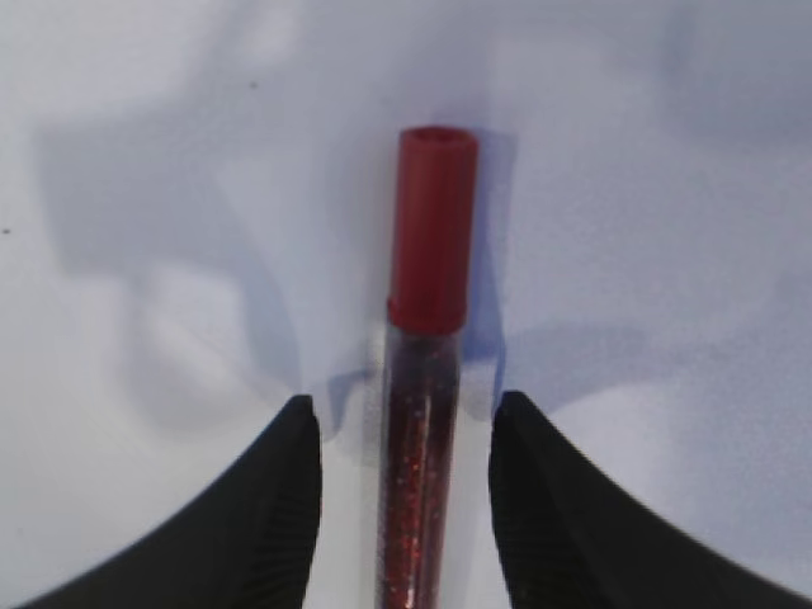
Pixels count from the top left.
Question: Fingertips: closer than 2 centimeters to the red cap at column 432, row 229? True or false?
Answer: False.

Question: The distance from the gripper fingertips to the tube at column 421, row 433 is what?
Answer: About 7 millimeters.

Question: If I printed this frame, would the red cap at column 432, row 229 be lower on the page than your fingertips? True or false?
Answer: False.

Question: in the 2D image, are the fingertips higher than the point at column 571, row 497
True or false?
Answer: True.

